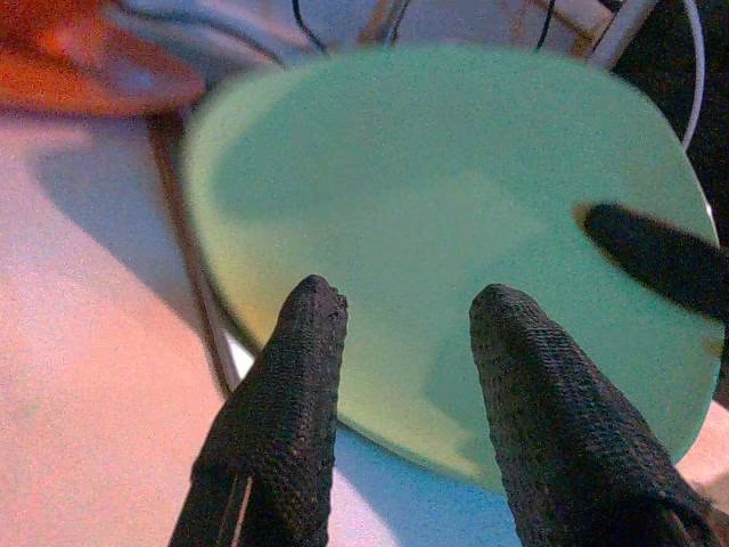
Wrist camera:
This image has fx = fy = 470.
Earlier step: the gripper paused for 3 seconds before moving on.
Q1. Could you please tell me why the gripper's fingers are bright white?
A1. They are actually black, not white.

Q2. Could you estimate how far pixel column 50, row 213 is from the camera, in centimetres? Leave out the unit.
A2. 17.4

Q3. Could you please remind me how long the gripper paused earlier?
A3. It paused for 3 seconds.

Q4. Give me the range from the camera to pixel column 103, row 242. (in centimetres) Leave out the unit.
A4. 17.3

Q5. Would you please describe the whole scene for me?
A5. Two dark, textured gripper fingers reach over a flat, rounded green object on a pale surface lit in pinkish and bluish tones. Part of a blurry orange-red object is at the upper left, and some cables run along the top. Another dark, blurry pointed shape comes in from the right.

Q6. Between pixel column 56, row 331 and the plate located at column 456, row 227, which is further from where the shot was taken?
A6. plate located at column 456, row 227

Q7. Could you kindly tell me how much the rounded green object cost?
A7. Sorry, the photo can't tell me its price.

